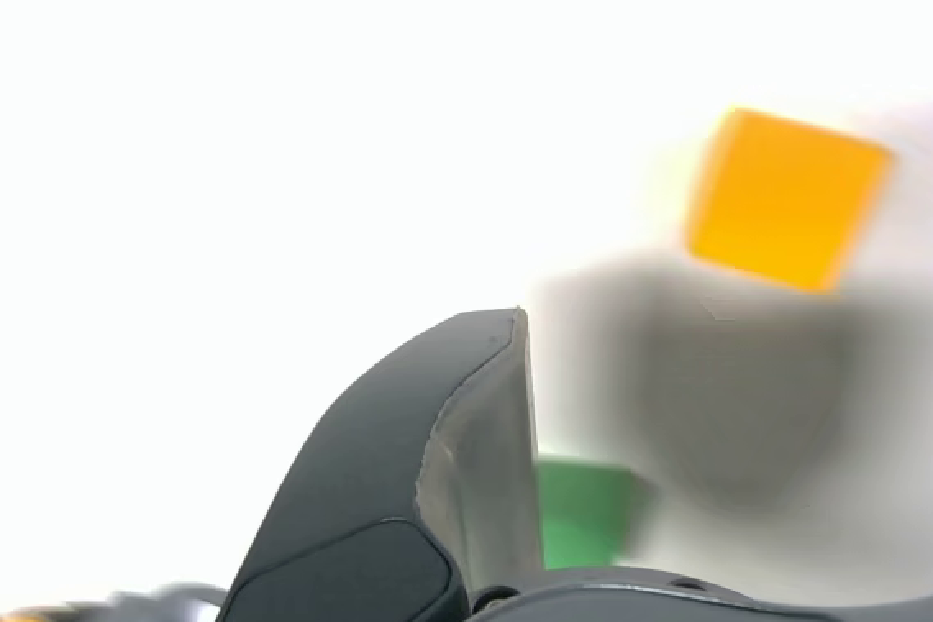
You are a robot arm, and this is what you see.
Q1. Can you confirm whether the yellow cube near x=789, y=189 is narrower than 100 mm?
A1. yes

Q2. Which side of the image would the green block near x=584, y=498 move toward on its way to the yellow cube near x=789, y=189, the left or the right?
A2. right

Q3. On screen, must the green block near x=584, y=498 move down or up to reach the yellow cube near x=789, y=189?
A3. up

